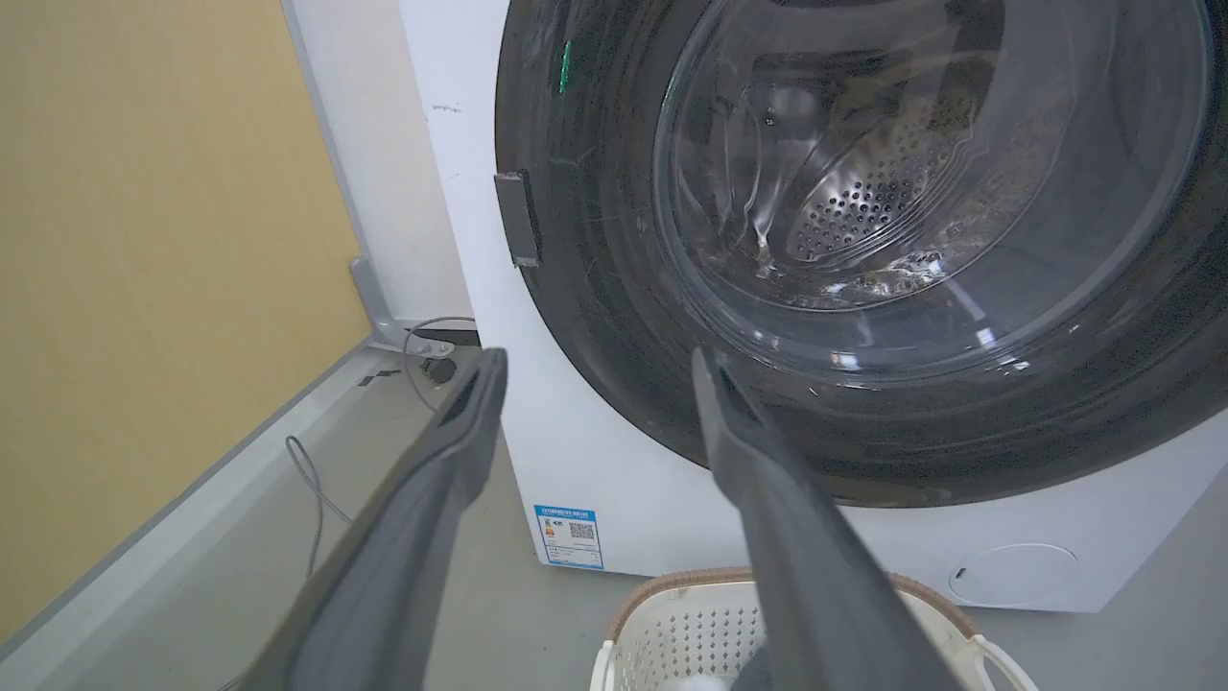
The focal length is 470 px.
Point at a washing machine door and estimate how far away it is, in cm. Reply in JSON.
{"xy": [595, 316], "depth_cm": 34.5}
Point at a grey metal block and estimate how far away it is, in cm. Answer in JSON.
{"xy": [517, 219], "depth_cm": 30.7}
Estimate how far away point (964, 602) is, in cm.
49.0
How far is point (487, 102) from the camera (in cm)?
30.0
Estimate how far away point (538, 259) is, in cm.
32.0
